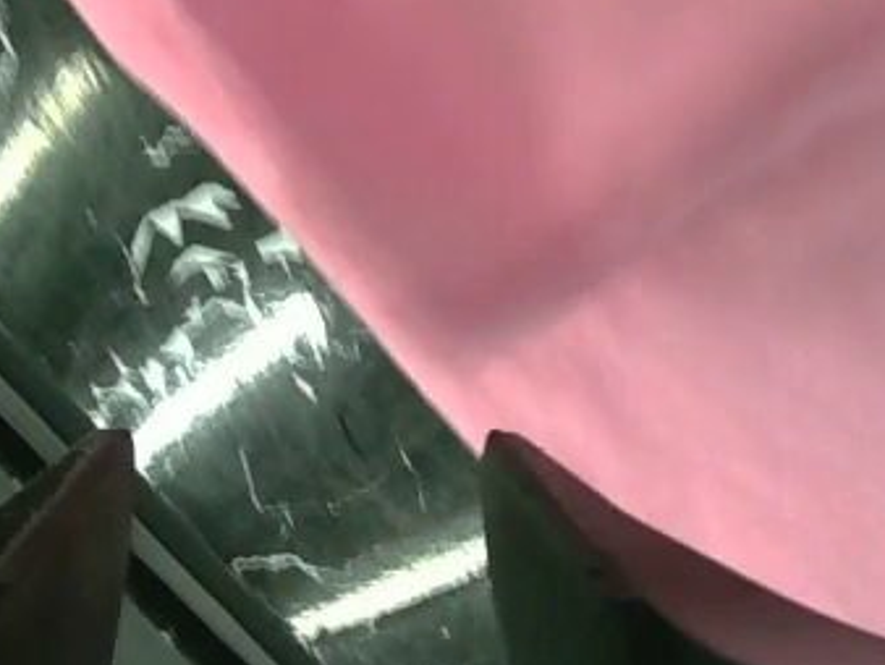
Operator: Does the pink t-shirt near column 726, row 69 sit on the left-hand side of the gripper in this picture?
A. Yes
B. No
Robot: B.
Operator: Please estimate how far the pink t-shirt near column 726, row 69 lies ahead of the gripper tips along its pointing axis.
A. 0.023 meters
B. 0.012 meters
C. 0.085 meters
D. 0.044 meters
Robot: D.
